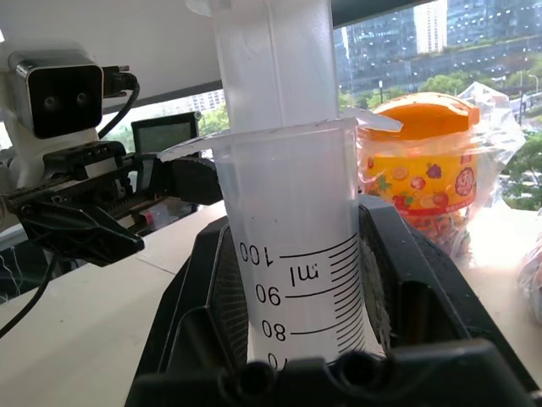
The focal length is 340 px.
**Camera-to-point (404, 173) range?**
about 32.3 cm

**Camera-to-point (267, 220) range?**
about 7.6 cm

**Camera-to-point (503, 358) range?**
about 5.7 cm

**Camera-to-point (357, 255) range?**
about 8.5 cm

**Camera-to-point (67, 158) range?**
about 17.8 cm

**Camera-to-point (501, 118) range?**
about 31.0 cm

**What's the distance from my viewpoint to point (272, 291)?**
about 8.1 cm

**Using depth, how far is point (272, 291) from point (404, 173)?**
about 28.1 cm

